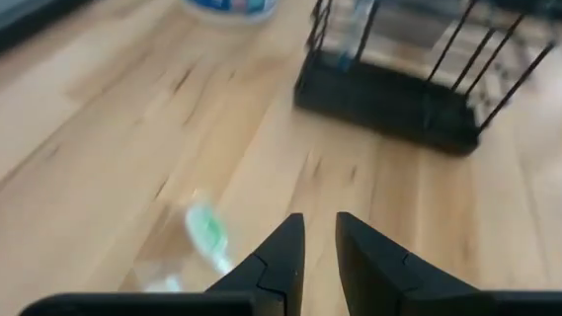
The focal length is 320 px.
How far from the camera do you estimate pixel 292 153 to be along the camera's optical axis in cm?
24.3

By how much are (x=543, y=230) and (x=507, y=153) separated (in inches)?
2.90

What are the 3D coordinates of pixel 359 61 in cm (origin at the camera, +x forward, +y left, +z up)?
(30.2, -7.4, 9.1)

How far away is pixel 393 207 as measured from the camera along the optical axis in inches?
8.69

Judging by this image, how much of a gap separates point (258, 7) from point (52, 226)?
0.872ft

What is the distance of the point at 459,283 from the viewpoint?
0.06 m

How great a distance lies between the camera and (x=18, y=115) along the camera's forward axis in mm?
238

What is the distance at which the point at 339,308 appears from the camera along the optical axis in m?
0.17

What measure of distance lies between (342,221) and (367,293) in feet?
0.09

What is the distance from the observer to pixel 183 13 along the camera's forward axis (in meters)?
0.35

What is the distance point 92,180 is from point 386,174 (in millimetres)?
204

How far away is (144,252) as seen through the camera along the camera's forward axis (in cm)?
18.4

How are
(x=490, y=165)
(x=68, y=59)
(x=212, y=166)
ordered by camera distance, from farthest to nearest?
1. (x=68, y=59)
2. (x=490, y=165)
3. (x=212, y=166)

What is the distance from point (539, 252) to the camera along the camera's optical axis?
0.688 feet

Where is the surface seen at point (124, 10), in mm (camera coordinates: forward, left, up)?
(341, 163, 154)

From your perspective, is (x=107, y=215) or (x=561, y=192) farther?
(x=561, y=192)

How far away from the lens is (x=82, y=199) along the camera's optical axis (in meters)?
0.20

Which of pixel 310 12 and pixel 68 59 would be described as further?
pixel 310 12

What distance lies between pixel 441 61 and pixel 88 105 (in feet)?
1.14

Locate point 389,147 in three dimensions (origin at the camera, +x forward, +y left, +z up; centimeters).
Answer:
(25.7, -8.9, 0.8)

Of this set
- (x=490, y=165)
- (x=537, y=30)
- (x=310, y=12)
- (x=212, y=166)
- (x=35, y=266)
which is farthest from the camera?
(x=537, y=30)

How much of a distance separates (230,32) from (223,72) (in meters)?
0.07
